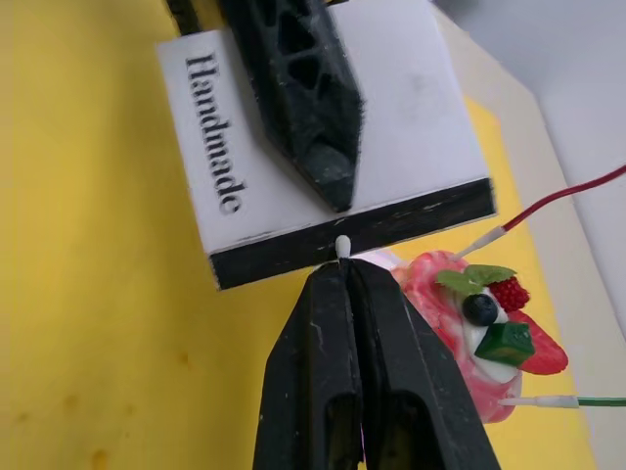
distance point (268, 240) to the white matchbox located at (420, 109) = 5.8cm
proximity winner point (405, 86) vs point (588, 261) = point (405, 86)
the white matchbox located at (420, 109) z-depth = 11.0cm
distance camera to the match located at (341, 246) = 10.7cm
